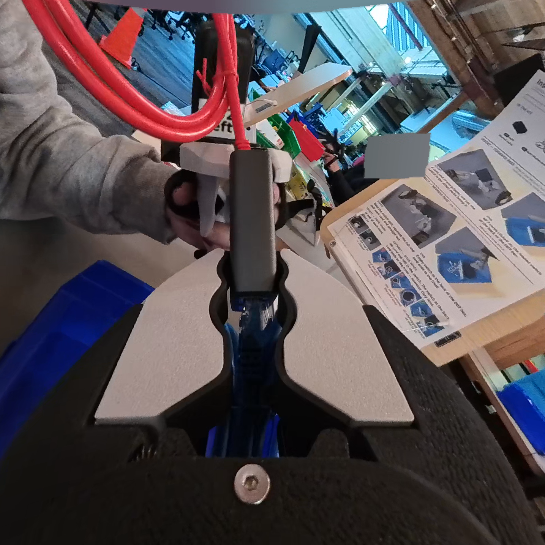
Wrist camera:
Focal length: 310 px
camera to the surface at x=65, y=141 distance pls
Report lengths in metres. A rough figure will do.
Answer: 0.30 metres.
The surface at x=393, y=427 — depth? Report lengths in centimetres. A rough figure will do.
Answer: 6 centimetres.
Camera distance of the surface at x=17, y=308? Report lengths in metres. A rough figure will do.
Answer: 0.28 metres.
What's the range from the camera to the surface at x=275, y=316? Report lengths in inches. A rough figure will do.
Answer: 5 inches.
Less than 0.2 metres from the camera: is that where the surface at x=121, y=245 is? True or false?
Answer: False.
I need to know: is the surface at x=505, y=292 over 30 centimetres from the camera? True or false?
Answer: True.
